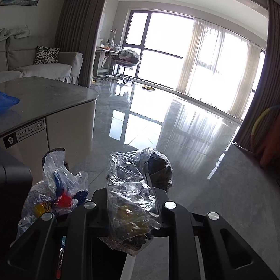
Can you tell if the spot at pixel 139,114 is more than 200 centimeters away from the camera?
no
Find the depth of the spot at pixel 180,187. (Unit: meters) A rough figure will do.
0.70 meters
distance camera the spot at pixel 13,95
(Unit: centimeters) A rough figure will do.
31 centimeters
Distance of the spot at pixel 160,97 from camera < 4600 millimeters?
yes
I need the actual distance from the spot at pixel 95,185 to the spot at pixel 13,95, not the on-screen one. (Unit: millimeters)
501 millimeters
